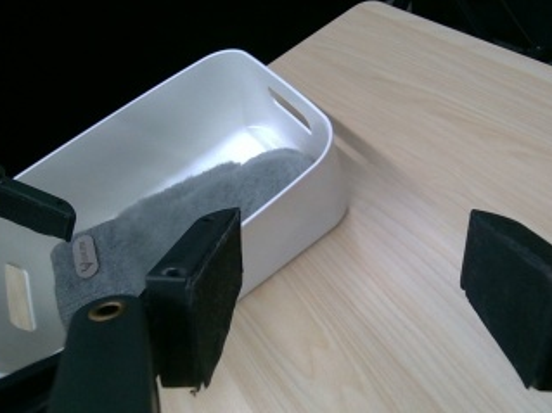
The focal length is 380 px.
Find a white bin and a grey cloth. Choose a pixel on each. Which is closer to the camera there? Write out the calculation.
White bin: pixel (224, 114), depth: about 41.1 cm
Grey cloth: pixel (134, 237), depth: about 29.8 cm
Depths: 29.8 < 41.1
Answer: grey cloth
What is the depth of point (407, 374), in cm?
25.6
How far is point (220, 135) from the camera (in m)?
0.425
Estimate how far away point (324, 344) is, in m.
0.281
